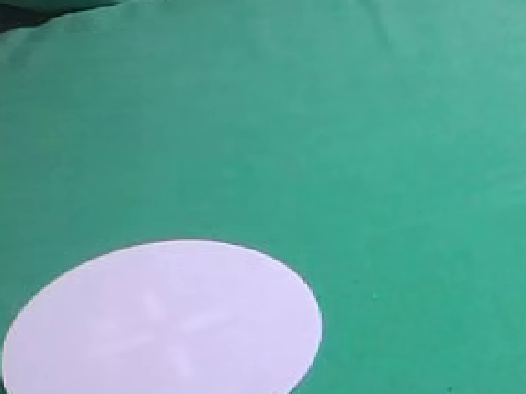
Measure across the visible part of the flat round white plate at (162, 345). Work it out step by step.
Physical span ≈ 11.9 cm
Opposite edges: (1, 365), (320, 325)
Apparent span = √((320 − 1)² + (365 − 325)²) = 321 px
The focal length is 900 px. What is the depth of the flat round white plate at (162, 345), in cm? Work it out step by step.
Distance from the camera = focal length × physical span ÷ apparent span = 900 × 11.9 ÷ 321 = 33.4 cm
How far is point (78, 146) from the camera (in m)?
0.494
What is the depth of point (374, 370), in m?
0.327
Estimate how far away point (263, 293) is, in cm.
36.2
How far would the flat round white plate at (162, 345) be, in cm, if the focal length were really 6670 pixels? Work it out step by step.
Distance from the camera = focal length × physical span ÷ apparent span = 6670 × 11.9 ÷ 321 = 247.3 cm
